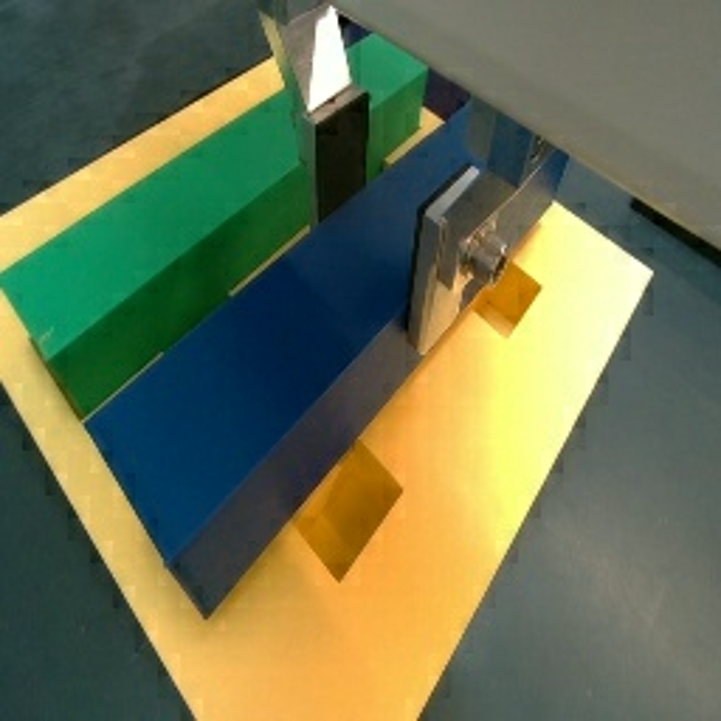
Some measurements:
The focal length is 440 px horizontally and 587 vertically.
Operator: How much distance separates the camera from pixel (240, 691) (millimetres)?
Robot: 121 mm
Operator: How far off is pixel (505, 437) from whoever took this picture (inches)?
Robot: 6.4 in
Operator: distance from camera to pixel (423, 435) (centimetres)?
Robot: 16.1 cm
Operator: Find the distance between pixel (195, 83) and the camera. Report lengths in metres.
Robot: 0.323 m
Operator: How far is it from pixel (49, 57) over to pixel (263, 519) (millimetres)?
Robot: 285 mm
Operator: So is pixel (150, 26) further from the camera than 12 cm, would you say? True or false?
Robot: true
